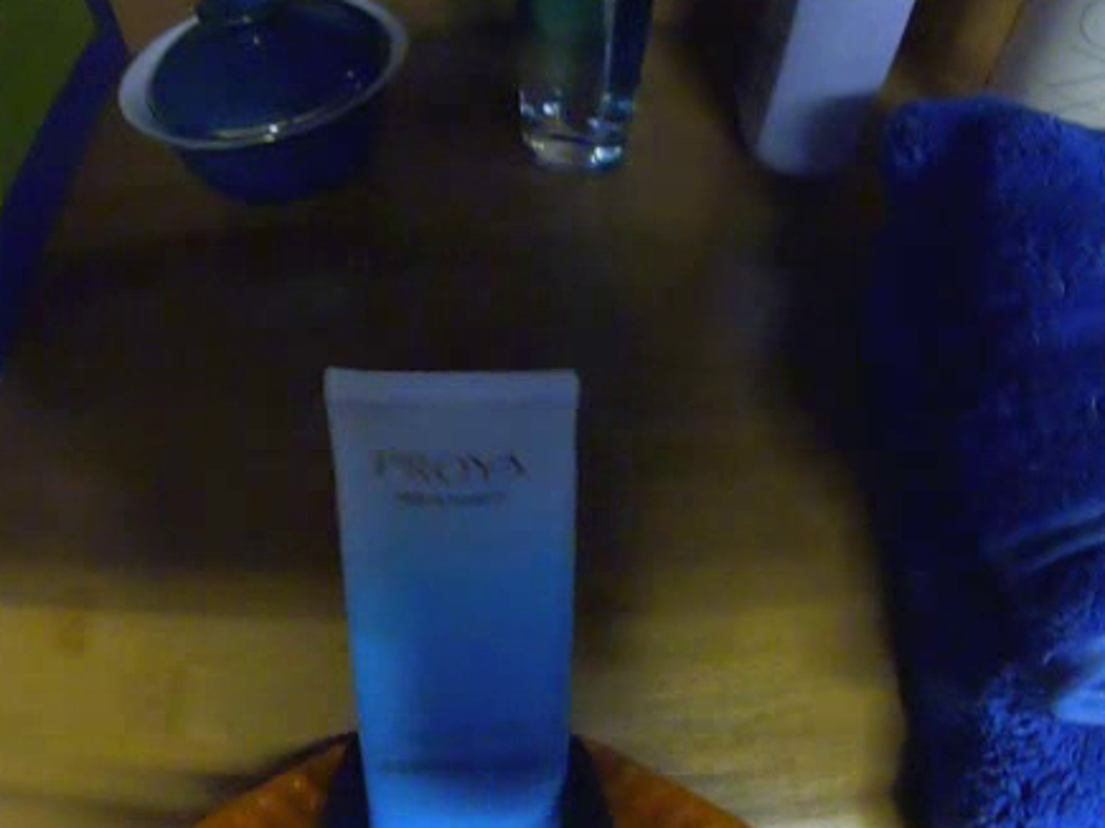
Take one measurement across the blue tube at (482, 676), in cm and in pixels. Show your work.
True span ≈ 3.0 cm
Opposite edges: (354, 676), (570, 676)
Span in the image = 570 - 354 = 216 px
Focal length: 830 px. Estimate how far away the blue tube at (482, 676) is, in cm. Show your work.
Depth = focal length × true span / span in the image = 830 × 3.0 / 216 = 11.5 cm
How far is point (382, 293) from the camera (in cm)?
21.8
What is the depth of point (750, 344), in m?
0.20
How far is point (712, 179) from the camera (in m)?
0.23
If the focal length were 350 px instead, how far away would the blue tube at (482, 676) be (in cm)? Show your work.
Depth = focal length × true span / span in the image = 350 × 3.0 / 216 = 4.9 cm
